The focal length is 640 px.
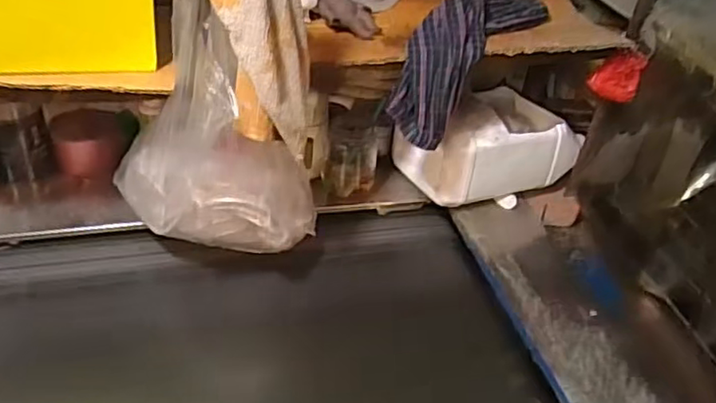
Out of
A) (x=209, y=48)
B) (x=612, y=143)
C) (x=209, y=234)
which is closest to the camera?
(x=209, y=48)

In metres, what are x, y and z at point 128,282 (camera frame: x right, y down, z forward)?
(-0.313, 0.111, 0.874)

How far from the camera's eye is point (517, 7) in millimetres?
920

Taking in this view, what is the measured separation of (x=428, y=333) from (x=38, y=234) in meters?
0.542

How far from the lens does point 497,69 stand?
1.172 m

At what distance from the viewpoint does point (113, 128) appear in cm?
103.4

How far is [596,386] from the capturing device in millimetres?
764

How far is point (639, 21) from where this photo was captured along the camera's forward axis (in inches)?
33.70

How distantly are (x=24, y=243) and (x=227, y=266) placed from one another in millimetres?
274

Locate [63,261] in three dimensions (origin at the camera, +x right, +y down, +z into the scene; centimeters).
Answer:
(-40.2, 8.2, 87.6)

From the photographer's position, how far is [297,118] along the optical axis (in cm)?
69.7

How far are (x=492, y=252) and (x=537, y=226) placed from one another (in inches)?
5.05

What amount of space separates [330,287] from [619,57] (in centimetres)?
51.6

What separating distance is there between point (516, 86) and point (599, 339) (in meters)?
0.521

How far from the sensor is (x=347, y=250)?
3.102ft

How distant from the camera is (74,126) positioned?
101.2 centimetres

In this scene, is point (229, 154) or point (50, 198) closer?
point (229, 154)

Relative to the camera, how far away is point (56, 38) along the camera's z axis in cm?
69.3

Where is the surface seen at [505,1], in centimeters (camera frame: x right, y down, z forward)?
(21.4, -29.1, 92.5)

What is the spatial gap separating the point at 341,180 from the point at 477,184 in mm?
212

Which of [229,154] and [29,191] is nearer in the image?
[229,154]

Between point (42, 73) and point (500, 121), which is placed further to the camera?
point (500, 121)

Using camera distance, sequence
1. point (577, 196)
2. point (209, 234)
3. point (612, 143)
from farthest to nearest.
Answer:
1. point (577, 196)
2. point (612, 143)
3. point (209, 234)
